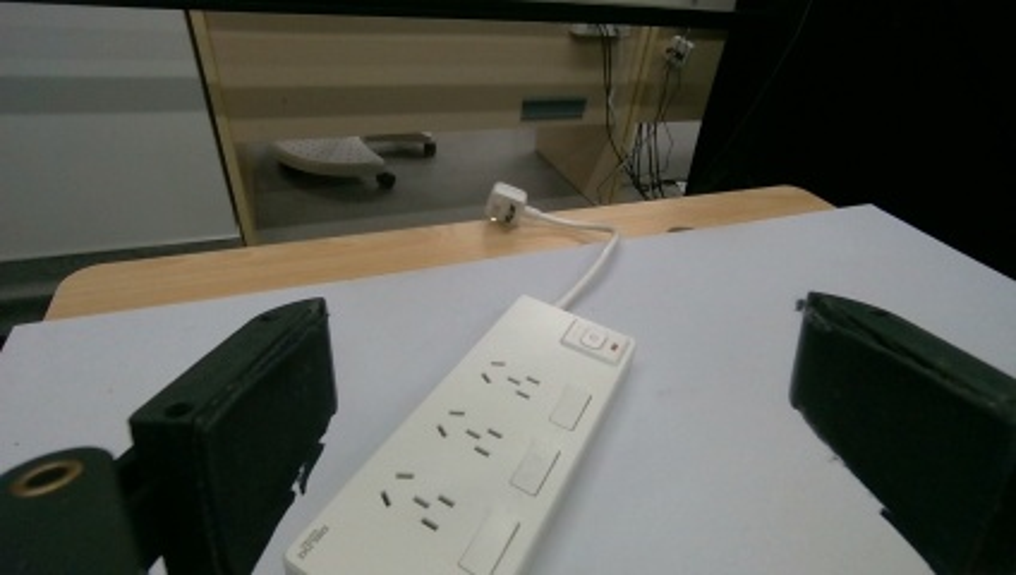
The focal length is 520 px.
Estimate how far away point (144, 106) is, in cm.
112.8
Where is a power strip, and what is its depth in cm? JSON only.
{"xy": [442, 509], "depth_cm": 23.0}
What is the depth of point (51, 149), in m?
1.116
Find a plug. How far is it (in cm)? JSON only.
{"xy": [506, 202], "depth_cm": 50.4}
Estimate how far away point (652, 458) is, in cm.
29.2
